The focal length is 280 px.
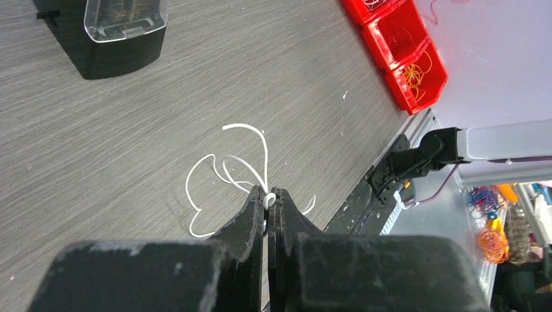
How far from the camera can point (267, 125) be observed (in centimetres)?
43.8

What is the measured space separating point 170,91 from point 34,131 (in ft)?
0.470

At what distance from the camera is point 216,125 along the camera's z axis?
38.4cm

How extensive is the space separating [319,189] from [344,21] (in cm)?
39.9

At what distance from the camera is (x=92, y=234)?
0.277 meters

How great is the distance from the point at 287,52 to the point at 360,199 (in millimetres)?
305

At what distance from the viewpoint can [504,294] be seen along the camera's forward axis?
6.916 ft

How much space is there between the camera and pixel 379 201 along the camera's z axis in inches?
22.38

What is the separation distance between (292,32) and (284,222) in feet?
1.618

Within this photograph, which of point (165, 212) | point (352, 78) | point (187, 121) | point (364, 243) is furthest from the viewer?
point (352, 78)

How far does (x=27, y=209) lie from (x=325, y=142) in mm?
415

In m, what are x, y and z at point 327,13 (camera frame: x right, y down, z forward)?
(0.109, -0.306, 0.596)

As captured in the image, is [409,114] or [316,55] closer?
[316,55]

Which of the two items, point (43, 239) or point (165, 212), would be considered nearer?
point (43, 239)

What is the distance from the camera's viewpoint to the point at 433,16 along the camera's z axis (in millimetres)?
694

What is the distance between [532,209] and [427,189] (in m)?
0.820

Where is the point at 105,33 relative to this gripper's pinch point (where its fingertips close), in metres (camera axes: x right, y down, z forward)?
(-0.154, -0.132, 0.107)

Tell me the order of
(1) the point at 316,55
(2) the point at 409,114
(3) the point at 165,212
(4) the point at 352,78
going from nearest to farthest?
(3) the point at 165,212
(1) the point at 316,55
(4) the point at 352,78
(2) the point at 409,114

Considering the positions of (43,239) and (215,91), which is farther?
(215,91)

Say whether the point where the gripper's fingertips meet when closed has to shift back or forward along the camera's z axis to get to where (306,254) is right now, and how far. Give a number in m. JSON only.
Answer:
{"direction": "back", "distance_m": 0.116}

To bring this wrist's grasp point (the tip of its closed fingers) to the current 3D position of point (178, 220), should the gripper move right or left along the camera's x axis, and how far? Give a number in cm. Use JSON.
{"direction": "left", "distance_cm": 11.1}

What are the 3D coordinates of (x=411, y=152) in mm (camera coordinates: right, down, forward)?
(277, -9, 575)

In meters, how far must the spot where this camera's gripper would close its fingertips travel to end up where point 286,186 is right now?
0.290

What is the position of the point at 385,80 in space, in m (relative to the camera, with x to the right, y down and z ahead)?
(0.270, -0.189, 0.690)

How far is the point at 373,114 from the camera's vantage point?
62.8 centimetres

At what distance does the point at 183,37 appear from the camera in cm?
38.0

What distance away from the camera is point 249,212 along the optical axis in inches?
4.05
